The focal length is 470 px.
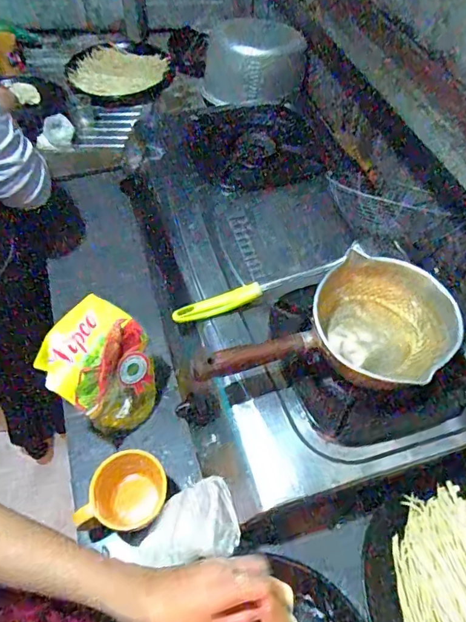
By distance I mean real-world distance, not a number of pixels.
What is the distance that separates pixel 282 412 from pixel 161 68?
2.918 ft

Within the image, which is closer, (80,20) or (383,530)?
(383,530)

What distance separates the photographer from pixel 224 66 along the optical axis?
0.988 meters

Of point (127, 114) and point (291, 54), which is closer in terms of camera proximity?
point (291, 54)

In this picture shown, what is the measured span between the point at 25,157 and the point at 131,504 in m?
0.468

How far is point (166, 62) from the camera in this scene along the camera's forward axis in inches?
41.91

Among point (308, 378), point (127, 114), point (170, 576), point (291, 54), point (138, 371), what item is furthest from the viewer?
point (127, 114)

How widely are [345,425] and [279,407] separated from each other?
0.075 m

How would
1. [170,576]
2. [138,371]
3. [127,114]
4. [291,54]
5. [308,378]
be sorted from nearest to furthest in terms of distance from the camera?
[170,576] → [308,378] → [138,371] → [291,54] → [127,114]

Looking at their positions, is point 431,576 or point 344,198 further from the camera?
point 344,198

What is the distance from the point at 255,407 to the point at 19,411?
590 millimetres

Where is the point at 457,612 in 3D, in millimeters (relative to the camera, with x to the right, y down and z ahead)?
(240, 321, 523)

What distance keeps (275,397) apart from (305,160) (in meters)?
0.390

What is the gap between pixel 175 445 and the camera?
0.630 metres

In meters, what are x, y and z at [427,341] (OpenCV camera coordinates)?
(0.232, 0.036, 0.564)

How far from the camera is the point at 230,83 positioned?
1.003m

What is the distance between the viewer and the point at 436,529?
0.567 m

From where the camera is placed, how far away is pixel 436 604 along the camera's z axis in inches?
20.79

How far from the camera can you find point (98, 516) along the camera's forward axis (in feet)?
1.722

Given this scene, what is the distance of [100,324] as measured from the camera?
1.866ft

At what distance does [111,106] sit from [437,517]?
97.9 centimetres

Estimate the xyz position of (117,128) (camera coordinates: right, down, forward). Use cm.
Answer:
(-25.3, -39.9, 99.7)

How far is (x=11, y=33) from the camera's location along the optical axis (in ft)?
3.493
